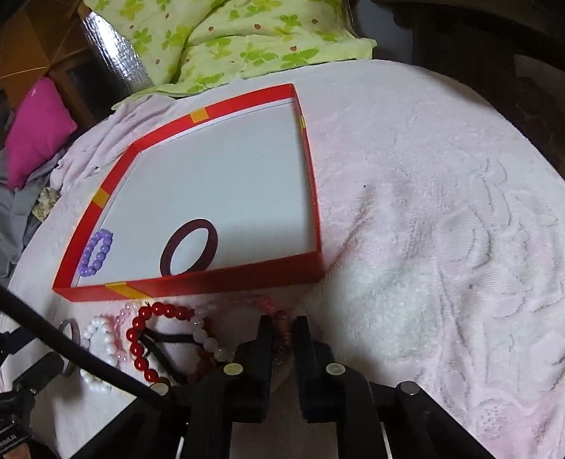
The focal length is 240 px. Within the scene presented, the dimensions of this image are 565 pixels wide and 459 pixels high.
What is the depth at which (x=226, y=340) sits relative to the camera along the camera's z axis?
0.410 feet

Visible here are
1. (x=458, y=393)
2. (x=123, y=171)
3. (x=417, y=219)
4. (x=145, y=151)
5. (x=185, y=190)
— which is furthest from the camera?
(x=145, y=151)

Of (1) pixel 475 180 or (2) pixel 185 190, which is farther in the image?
(2) pixel 185 190

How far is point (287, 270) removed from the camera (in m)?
0.125

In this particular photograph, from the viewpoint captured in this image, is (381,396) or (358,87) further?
(358,87)

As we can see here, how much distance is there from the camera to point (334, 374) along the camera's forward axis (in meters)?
0.069

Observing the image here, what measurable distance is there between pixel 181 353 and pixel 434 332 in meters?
0.148

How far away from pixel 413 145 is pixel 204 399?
0.249m

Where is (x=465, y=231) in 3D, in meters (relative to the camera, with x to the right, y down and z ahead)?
(0.128, -0.003, 0.134)

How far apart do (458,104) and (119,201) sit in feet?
1.604

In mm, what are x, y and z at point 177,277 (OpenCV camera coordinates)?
(-61, 26, 128)

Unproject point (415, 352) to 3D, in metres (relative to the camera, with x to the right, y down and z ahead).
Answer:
(0.069, 0.061, 0.098)

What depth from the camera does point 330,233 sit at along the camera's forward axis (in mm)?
160

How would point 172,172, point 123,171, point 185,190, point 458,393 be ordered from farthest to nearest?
point 123,171
point 172,172
point 185,190
point 458,393

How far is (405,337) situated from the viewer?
10.5 centimetres

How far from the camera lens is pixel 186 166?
25.0cm

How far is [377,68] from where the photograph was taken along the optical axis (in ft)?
1.268

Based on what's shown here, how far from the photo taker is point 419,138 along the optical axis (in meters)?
0.208

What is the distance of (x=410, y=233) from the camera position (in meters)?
0.145

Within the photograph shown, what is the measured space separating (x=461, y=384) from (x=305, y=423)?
8.4 cm

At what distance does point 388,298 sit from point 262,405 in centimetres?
9.0

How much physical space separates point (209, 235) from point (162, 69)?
0.842 meters
